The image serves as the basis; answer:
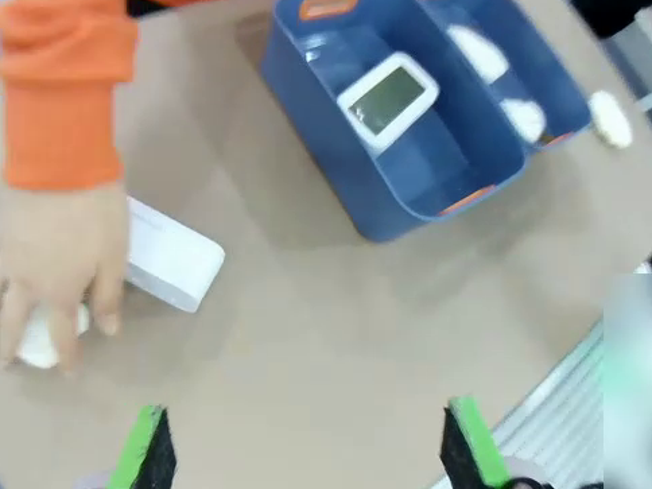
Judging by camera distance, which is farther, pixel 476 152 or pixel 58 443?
pixel 476 152

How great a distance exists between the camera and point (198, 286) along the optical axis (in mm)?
361

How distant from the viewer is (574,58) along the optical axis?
0.81 m

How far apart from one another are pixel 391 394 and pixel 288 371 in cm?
10.8

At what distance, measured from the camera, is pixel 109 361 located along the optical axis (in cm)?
38.0

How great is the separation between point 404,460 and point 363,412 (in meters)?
0.07

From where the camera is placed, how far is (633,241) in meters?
0.70

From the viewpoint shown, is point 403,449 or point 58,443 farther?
point 403,449

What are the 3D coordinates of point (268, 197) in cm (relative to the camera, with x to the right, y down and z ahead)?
(-5.7, -4.7, 48.2)

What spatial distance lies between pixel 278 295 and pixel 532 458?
1.691 feet

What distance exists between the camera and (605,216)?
687mm

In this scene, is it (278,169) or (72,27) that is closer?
(72,27)

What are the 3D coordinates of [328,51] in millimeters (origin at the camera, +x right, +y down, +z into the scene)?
(4, -234, 563)

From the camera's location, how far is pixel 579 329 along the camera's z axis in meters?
0.59

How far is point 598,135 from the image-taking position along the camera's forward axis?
29.64 inches

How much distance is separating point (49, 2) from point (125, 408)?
318 millimetres

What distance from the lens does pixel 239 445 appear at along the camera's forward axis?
0.40m

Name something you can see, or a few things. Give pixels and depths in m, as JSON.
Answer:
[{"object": "white block", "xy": [170, 252], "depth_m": 0.359}]
